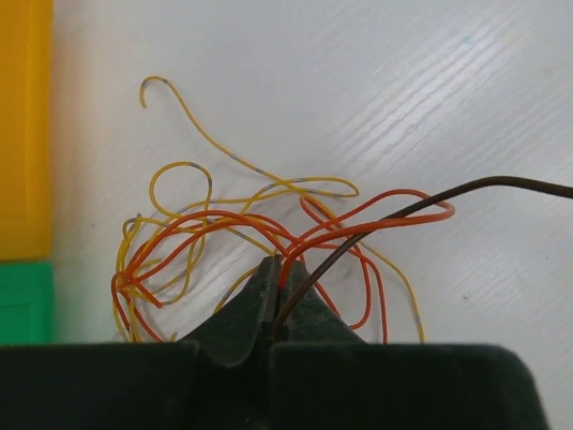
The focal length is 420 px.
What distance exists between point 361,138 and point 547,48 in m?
0.105

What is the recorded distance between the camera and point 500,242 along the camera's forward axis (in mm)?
198

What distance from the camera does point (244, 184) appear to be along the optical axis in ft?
0.649

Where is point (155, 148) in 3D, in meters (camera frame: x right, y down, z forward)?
(-0.061, -0.031, 0.198)

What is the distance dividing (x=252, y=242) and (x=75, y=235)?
0.082 m

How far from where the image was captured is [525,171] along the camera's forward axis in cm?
20.0

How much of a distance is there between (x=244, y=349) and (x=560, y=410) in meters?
0.199

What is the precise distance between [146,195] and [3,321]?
7.4cm

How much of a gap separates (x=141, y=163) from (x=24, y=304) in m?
0.076

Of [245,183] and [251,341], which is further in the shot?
[245,183]

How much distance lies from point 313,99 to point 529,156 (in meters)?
0.109

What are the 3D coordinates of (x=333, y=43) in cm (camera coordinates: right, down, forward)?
(2.3, -8.3, 20.2)

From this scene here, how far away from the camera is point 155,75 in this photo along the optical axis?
200mm

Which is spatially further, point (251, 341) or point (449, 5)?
point (449, 5)

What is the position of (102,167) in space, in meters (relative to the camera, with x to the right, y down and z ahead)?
(-0.086, -0.022, 0.198)

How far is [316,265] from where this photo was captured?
194 mm

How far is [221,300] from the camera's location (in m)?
0.194

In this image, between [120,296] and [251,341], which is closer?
[251,341]

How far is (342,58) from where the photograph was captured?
7.93 inches

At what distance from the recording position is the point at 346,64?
0.201 meters

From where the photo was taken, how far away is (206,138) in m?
0.199
